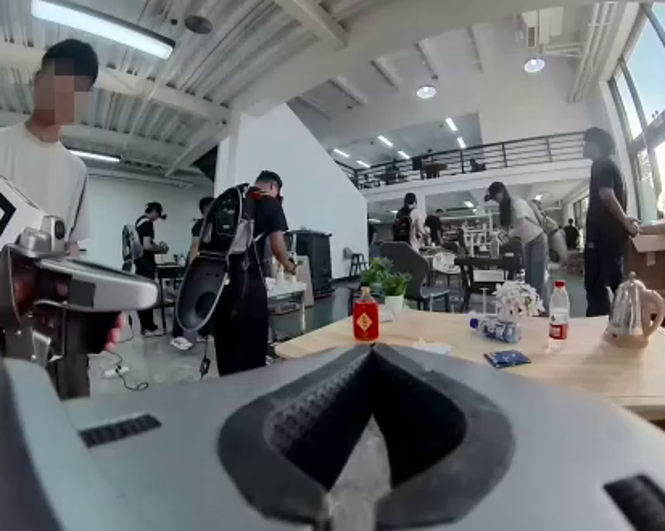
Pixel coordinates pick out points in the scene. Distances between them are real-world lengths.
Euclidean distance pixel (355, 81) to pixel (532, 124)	18 feet
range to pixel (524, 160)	16 feet
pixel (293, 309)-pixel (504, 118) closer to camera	Pixel (293, 309)
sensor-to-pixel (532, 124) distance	15 feet
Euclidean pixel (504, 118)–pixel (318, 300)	22 feet
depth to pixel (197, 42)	5 feet
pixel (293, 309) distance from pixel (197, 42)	10 feet
